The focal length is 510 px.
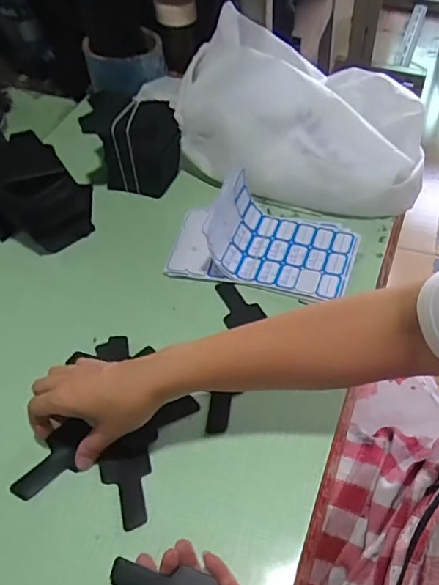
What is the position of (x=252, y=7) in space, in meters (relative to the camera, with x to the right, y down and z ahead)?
(0.049, -0.352, 0.708)

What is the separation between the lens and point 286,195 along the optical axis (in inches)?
27.32

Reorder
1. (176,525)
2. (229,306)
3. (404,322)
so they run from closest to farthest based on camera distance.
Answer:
(404,322) → (176,525) → (229,306)

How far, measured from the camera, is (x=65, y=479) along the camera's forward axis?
47.2 centimetres

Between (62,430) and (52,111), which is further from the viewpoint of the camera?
(52,111)

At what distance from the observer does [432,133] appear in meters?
2.292

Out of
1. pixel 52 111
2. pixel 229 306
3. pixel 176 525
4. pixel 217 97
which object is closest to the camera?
pixel 176 525

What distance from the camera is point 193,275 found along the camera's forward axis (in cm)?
62.6

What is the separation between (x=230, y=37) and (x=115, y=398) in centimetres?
54.1

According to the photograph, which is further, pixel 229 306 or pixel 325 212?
pixel 325 212

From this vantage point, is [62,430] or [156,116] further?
[156,116]

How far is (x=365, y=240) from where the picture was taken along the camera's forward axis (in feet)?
2.127

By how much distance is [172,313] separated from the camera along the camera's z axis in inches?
23.56

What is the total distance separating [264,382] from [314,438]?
0.101 metres

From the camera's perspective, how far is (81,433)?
0.481m

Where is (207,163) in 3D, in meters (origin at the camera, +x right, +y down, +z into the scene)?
(-0.011, -0.166, 0.726)

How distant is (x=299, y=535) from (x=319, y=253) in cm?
33.7

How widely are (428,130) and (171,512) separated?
2.249 metres

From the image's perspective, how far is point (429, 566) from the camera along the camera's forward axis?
32.0 cm

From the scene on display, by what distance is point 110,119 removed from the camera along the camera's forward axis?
26.85 inches

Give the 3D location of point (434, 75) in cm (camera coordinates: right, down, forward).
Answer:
(101.1, -99.3, 243.5)

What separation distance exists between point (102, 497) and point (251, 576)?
5.89 inches

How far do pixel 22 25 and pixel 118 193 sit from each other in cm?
34.6
